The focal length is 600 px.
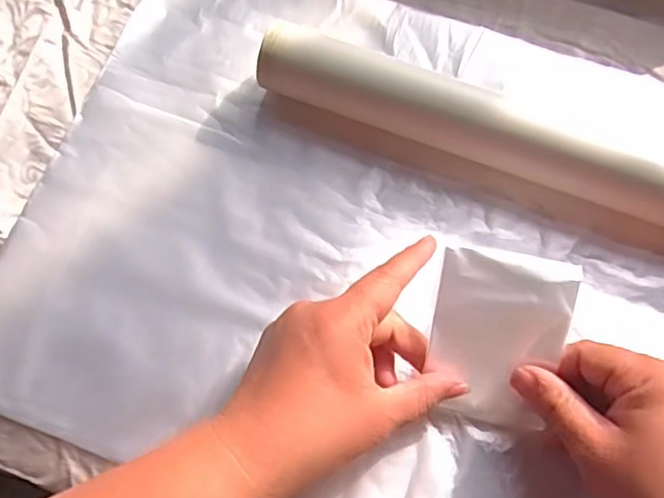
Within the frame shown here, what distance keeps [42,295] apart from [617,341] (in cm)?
30.9

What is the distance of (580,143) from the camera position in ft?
1.047

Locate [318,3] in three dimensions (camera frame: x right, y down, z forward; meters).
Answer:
(-0.008, -0.157, 0.385)

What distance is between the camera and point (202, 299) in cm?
32.9

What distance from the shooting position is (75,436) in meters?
0.309

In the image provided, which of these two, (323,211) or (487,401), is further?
(323,211)

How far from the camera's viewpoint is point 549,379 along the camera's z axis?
0.898 ft

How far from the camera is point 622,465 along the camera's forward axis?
238 mm

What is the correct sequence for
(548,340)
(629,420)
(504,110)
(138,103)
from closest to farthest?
(629,420)
(548,340)
(504,110)
(138,103)

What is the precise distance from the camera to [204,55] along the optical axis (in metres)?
0.375

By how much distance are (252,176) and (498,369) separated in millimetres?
174

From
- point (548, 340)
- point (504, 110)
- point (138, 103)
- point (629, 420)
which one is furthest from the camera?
point (138, 103)

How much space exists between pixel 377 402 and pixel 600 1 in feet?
0.979

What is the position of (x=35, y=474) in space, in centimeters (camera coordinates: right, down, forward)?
(-15.0, 11.5, 31.5)

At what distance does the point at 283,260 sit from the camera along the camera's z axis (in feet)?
1.092

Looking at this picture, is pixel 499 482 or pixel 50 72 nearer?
pixel 499 482

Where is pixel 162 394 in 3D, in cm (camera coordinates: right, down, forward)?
(-8.7, 7.4, 31.3)

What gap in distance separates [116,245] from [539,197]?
0.241m

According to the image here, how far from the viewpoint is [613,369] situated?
0.845 ft

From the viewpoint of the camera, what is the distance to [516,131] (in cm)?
32.6

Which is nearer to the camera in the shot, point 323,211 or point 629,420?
point 629,420

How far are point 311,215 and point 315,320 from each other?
0.319 ft

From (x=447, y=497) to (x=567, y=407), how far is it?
7.6 centimetres
